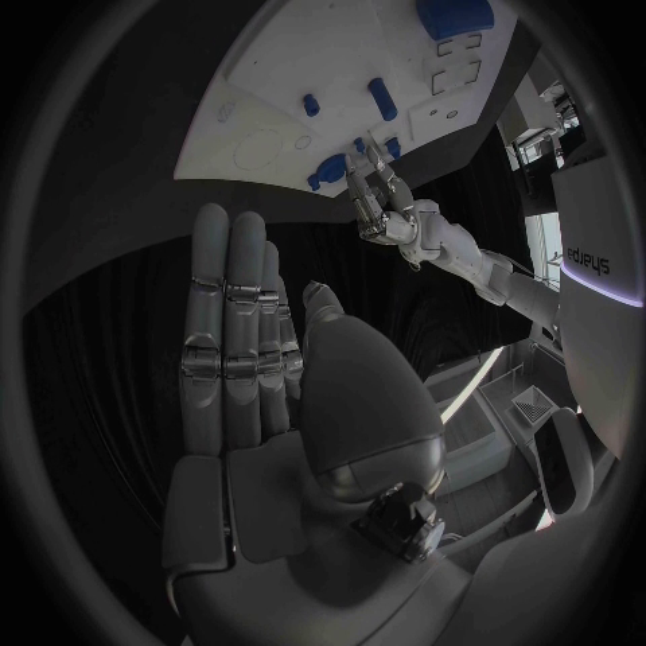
what is distance of the surface at <350, 249> to the camera
Answer in cm.
Answer: 98.0
Which one is closer to the lens, the surface at <395, 273> or the surface at <283, 201>, in this image?
Answer: surface at <283, 201>
What depth does the camera see the surface at <335, 257> at in cm?
Answer: 98.2
Depth reading at the surface at <338, 277> in cm?
Answer: 100.4
How far does the surface at <396, 298> lie from the point of view of this shot in cm?
Answer: 106.5
What's the as-the-crow-flies distance from the surface at <404, 307> to the surface at <395, 273> in cm?
Answer: 20.2
Compute the norm of the vector from the surface at <396, 298> to the surface at <350, 249>. Answer in cm.
Answer: 38.0
In this picture, how far from the camera is the surface at <404, 307> in cm?
Answer: 110.7
